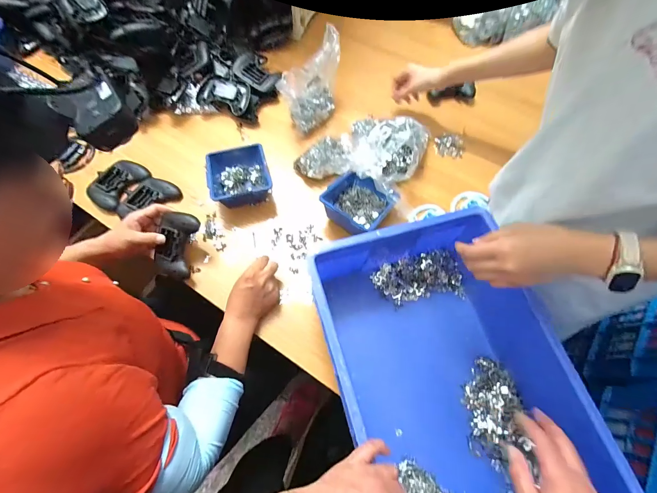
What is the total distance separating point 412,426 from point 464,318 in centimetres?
21.1

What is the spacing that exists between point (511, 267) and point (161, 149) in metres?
0.757

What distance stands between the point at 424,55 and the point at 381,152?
0.525m

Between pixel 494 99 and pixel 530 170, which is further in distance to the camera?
pixel 494 99

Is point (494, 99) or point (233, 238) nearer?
point (233, 238)

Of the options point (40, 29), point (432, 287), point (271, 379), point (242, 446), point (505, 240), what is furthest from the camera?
point (242, 446)

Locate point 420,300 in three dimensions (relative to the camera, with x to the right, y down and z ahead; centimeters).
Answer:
(17.8, 10.3, 59.0)

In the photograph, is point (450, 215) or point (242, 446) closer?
point (450, 215)

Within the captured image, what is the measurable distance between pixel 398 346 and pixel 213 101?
71.5cm

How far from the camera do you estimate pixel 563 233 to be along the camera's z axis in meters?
0.359

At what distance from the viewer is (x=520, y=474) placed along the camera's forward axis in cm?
34.3

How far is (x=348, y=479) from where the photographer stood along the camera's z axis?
32.2 centimetres

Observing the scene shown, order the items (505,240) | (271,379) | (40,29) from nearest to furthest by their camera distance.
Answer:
(505,240) → (271,379) → (40,29)

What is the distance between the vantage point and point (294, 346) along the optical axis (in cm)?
55.9

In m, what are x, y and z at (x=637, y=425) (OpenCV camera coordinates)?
(0.525, 0.305, 0.521)

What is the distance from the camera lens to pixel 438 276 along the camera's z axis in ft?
1.937

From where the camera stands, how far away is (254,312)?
1.733 feet

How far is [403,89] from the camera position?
72.3 cm

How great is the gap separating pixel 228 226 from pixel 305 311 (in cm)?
24.4

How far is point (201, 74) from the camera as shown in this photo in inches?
30.90

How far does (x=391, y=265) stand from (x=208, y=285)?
35.8 cm

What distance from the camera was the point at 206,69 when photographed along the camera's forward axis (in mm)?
790

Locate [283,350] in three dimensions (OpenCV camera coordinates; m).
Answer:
(-0.082, 0.187, 0.552)
